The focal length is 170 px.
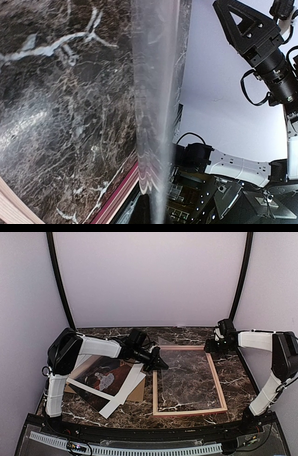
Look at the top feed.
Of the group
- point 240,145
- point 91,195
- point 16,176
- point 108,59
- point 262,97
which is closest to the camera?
point 16,176

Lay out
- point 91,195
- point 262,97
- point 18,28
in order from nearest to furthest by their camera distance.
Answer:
1. point 18,28
2. point 91,195
3. point 262,97

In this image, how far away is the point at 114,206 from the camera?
259mm

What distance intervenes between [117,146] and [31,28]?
193 mm

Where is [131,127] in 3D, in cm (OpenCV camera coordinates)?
(-2.8, 2.5, 27.4)

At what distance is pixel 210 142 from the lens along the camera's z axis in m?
0.702

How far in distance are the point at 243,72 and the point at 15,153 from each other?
60.3cm

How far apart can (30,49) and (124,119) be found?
0.166 meters

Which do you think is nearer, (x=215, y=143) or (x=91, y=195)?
(x=91, y=195)

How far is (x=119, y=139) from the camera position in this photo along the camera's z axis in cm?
24.3

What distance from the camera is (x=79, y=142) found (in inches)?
6.39

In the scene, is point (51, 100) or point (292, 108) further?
point (292, 108)

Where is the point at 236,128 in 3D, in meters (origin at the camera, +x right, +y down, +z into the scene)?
(0.346, 0.064, 0.616)

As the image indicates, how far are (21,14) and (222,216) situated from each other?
93.5 centimetres

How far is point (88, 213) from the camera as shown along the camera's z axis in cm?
21.4

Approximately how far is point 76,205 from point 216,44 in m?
0.554

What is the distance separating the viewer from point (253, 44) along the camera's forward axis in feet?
0.583

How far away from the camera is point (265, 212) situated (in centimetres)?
52.9

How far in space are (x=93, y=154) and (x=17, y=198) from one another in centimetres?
10.4

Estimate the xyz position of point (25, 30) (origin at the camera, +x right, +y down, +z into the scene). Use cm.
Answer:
(-7.5, -4.9, 7.8)

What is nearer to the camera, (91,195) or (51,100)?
(51,100)

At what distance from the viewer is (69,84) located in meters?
0.129

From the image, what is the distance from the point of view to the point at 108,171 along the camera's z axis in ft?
0.786
